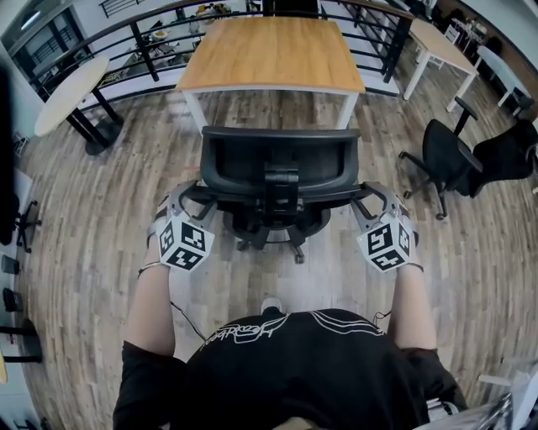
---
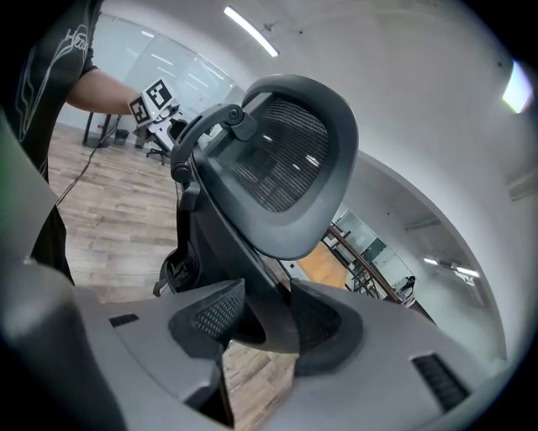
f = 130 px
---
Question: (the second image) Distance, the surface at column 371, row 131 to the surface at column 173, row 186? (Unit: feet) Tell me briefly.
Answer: 10.9 feet or so.

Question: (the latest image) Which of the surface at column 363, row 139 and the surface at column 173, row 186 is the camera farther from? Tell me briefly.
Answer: The surface at column 173, row 186 is the farther one.

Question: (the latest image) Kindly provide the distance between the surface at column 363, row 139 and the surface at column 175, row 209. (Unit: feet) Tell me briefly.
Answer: I get 9.7 feet.

